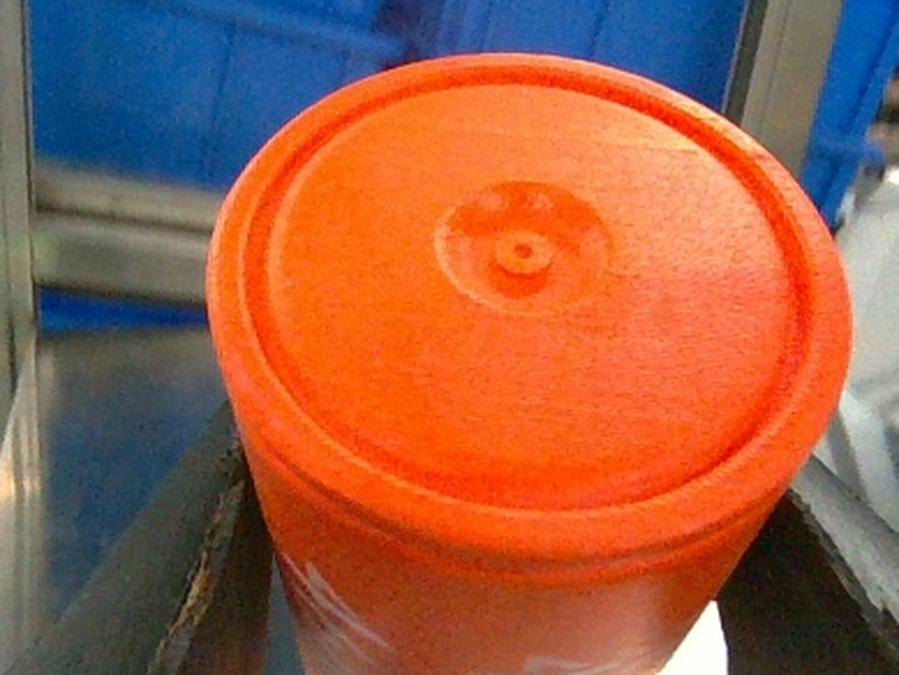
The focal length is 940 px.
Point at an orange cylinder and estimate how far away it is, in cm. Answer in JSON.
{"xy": [532, 308], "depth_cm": 6.8}
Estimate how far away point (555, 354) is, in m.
0.066
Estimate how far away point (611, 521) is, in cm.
6.0
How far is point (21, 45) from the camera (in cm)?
61.8
